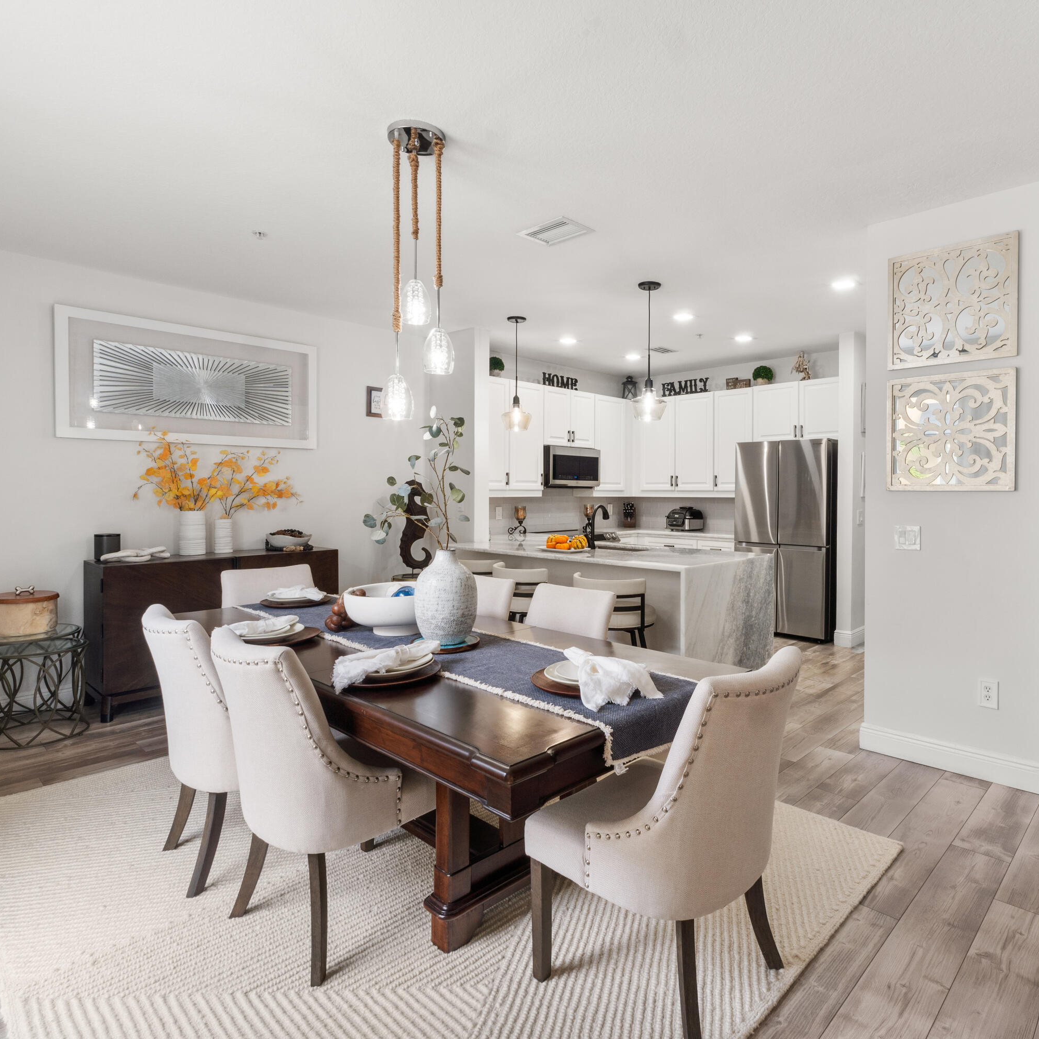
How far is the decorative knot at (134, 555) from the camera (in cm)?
415.2
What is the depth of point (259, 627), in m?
2.575
